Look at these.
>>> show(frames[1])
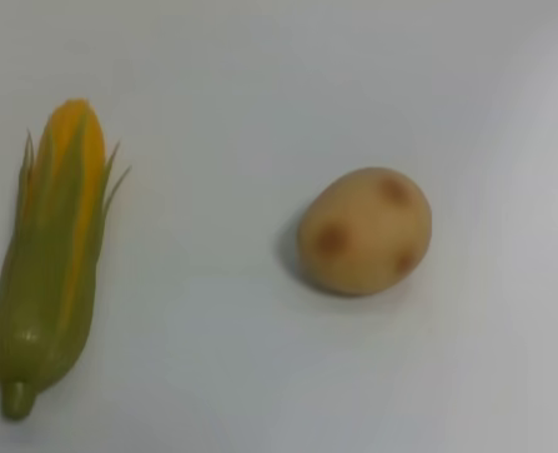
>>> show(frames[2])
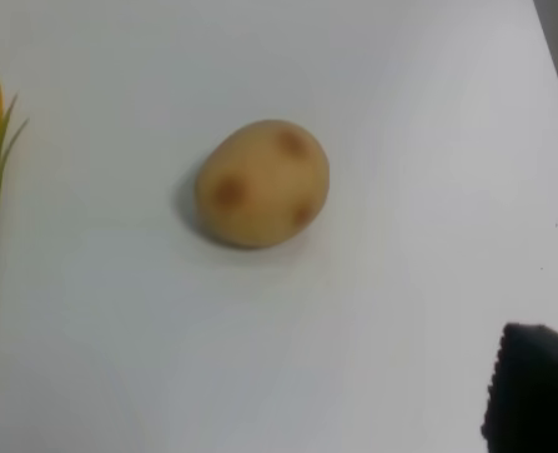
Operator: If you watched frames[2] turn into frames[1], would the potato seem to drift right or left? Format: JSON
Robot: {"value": "right"}
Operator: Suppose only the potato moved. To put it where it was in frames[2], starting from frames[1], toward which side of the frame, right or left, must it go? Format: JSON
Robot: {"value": "left"}
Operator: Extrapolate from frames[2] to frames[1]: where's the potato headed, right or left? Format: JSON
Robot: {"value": "right"}
